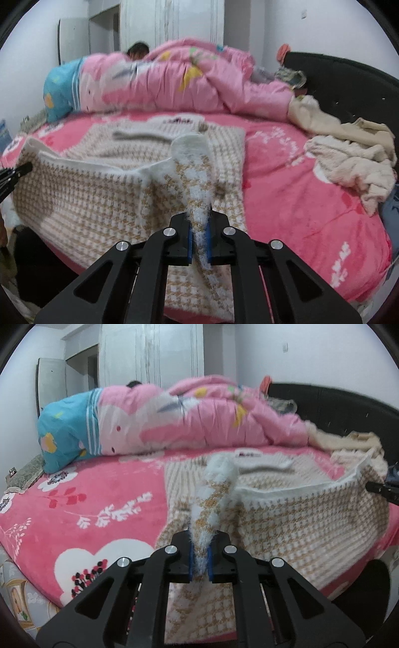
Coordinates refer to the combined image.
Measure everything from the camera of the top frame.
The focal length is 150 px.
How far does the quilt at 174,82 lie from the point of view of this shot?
The depth is 49.4 cm.
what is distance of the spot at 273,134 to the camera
Its depth is about 41.9 cm.
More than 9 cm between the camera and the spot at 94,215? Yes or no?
Yes
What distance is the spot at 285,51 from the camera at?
About 104.1 cm from the camera.
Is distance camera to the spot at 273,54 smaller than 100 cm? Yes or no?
No
